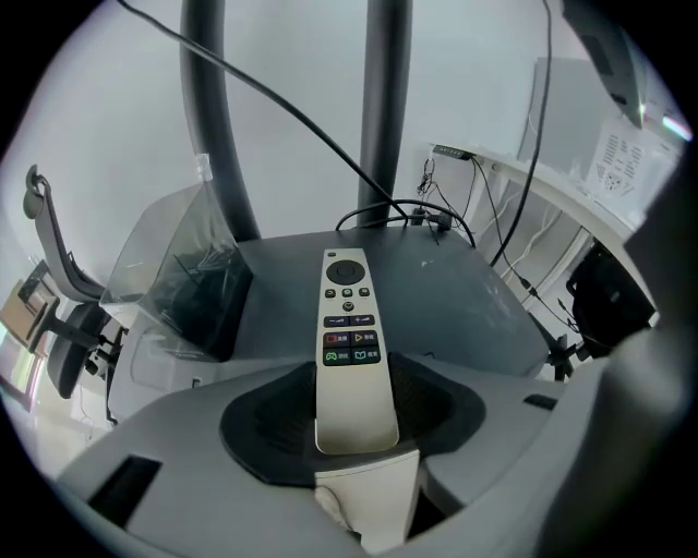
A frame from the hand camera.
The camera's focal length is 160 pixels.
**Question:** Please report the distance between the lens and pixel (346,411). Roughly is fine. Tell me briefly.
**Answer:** Estimated at 3in.

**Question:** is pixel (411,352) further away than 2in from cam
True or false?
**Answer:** true

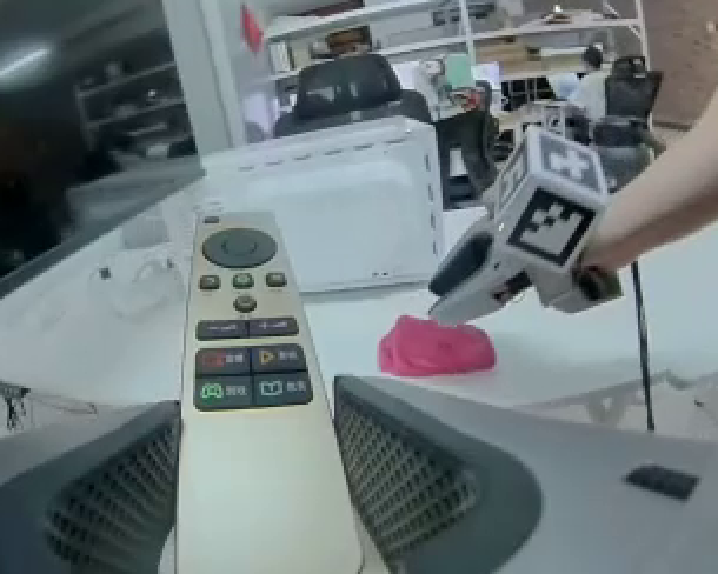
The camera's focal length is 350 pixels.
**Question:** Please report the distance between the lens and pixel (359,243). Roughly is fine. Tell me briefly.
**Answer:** Estimated at 22in.

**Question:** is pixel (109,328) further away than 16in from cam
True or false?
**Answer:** true

